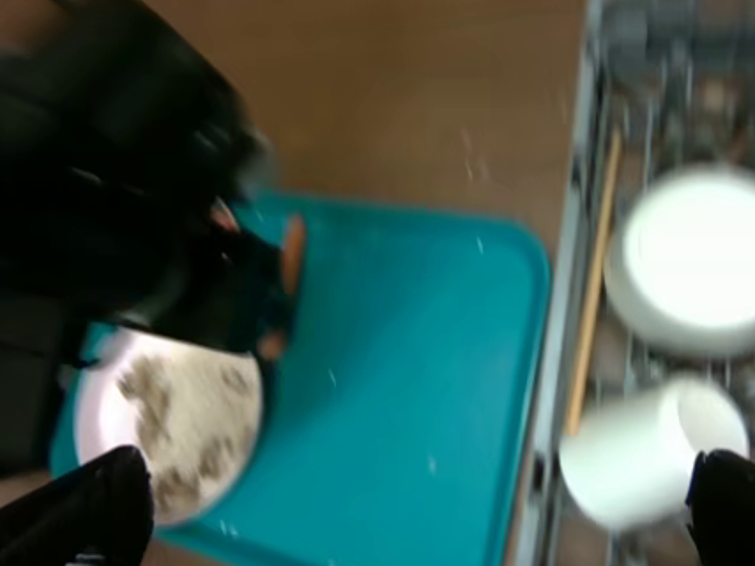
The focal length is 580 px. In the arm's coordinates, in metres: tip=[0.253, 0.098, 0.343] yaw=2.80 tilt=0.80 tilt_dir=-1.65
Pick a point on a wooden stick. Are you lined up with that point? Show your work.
Wooden stick: pixel (593, 292)
Spot straight below the gripper: (538, 473)
Offset right in the picture: about 0.041 m
Offset up in the picture: about 0.114 m
Picture right, in the arm's axes = (cos(yaw), sin(yaw)) = (cos(2.80), sin(2.80)) = (-0.942, 0.335)
Picture up, in the arm's axes = (-sin(yaw), cos(yaw)) = (-0.335, -0.942)
Move = offset right * picture right + offset up * picture up = 0.041 * (-0.942, 0.335) + 0.114 * (-0.335, -0.942) = (-0.077, -0.094) m
New position = tip + move = (0.253, 0.098) + (-0.077, -0.094) = (0.176, 0.004) m
Length of the move = sqrt((-0.077)^2 + (-0.094)^2) = 0.122 m
Lined up (within 0.02 m)? 0.122 >= 0.02, so no
